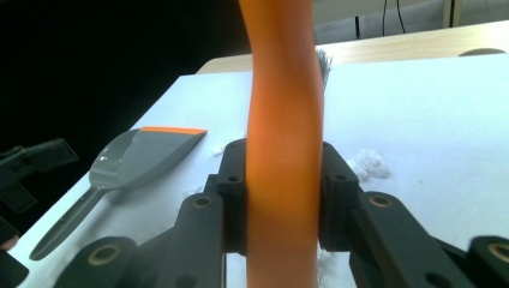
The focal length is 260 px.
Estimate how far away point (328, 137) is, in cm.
29.8
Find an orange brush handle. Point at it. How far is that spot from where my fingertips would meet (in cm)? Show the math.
Where the fingertips would meet: pixel (274, 158), depth ≈ 11.2 cm
Orange brush handle: pixel (283, 154), depth ≈ 7.7 cm
Forward = object depth − fingertip depth = 7.7 − 11.2 = -3.5 cm
Right of the fingertips ≈ 0.0 cm
Down from the fingertips ≈ -0.3 cm
Straight-line distance = √(forward² + right² + down²) = √((-3.5)² + 0.0² + (-0.3)²) = 3.5 cm
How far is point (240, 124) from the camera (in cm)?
38.8
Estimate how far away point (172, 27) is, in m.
1.446
